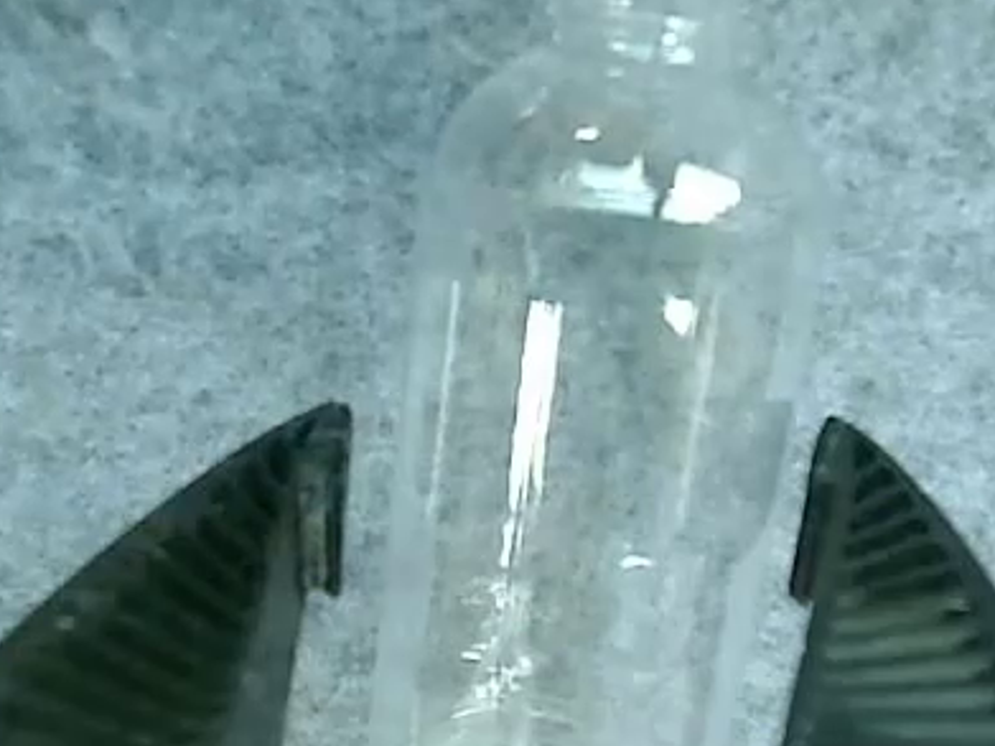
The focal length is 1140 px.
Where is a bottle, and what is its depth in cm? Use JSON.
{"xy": [614, 286], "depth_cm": 13.9}
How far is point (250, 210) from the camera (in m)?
0.133
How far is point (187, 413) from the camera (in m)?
0.140
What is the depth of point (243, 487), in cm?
10.7
